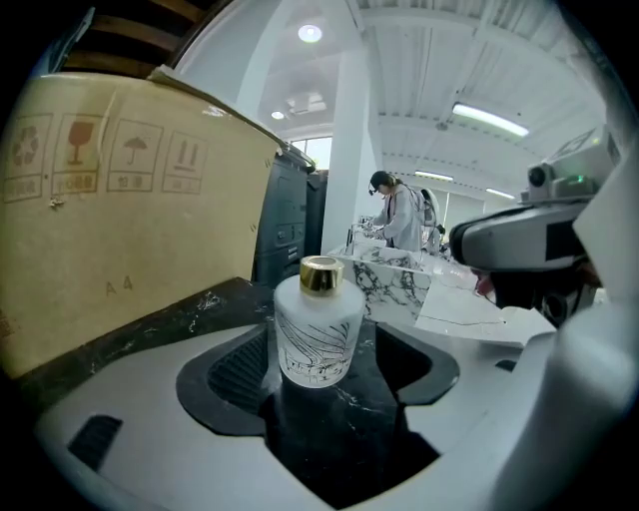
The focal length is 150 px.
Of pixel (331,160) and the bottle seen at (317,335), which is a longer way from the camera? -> Pixel (331,160).
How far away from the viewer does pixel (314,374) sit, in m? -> Roughly 0.089 m.
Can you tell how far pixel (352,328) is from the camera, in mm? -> Roughly 86 mm.
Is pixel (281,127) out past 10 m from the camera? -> No.
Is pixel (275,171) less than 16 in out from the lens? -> No.
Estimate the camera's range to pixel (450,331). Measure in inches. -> Roughly 53.9 in.
